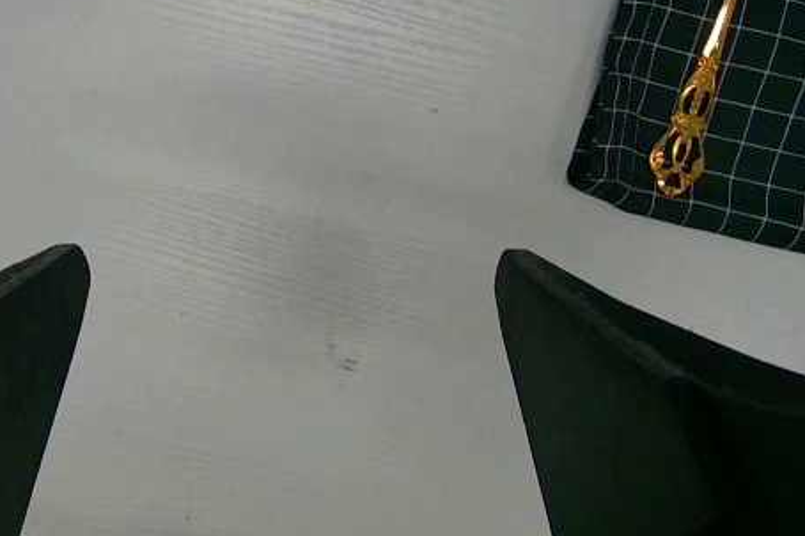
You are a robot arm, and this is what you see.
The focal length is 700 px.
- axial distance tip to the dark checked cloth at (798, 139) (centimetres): 13
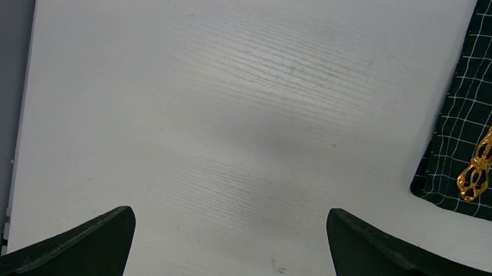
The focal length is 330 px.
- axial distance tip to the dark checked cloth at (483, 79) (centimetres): 14
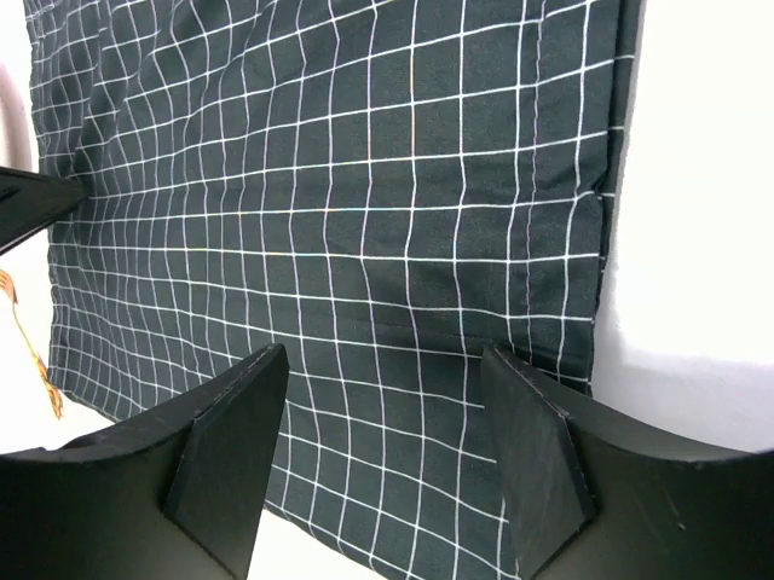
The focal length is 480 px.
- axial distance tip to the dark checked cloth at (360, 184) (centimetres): 6
